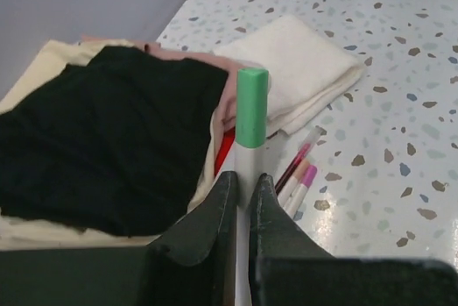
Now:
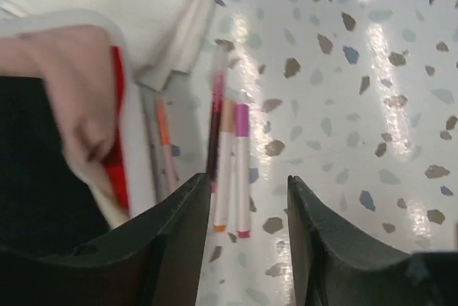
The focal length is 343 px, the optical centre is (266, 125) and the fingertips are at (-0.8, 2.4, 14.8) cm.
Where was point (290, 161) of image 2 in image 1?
[328, 219]
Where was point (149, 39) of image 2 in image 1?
[277, 104]
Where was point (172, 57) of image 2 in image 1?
[284, 122]
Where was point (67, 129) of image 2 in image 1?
[224, 99]
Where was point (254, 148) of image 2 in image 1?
[307, 198]
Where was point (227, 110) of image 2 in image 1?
[302, 165]
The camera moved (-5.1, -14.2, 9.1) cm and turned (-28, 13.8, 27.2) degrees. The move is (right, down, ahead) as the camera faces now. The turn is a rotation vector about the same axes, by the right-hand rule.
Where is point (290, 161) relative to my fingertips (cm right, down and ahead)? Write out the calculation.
Match in image 1: (328, 219)
Lens distortion: small
Without the rotation = (328, 219) rotated by (28, -13.8, -27.2) degrees = (242, 34)
Shift in y = 34 − 161 = -127 px
Pixels from centre = 34 − 125 = -91 px
Depth = (focal length × move down − pixels from centre × move ahead) / shift = (343 × (-14.2) − (-91) × 9.1) / (-127) = (-4870.6 − (-828.1)) / (-127) = -4042.5 / (-127) = 31.8 cm
Right of the camera = (x − centre x) × depth / focal length = (290 − 266) × 31.8 / 343 = 2.2 cm
Down from the camera = (y − centre y) × depth / focal length = (161 − 125) × 31.8 / 343 = 3.3 cm
From the fingertips = (right, down, depth) − fingertips = (2.2, 3.3, 31.8) − (-0.8, 2.4, 14.8) = (3.0, 0.9, 17.0) cm
Would closing now pinch that exact spot? no
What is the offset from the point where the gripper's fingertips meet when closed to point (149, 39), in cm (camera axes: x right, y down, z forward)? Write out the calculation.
Match in image 1: (277, 104)
Lens distortion: small
Without the rotation = (277, 104) rotated by (28, -13.8, -27.2) degrees = (131, -63)
Shift in y = -63 − 39 = -102 px
Pixels from centre = -63 − 125 = -188 px
Depth = (focal length × move down − pixels from centre × move ahead) / shift = (343 × (-14.2) − (-188) × 9.1) / (-102) = (-4870.6 − (-1710.8)) / (-102) = -3159.8 / (-102) = 31.0 cm
Right of the camera ≈ -10.7 cm
Down from the camera ≈ -7.9 cm
From the fingertips = (right, down, depth) − fingertips = (-10.7, -7.9, 31.0) − (-0.8, 2.4, 14.8) = (-9.9, -10.3, 16.2) cm
Would closing now pinch that exact spot? no
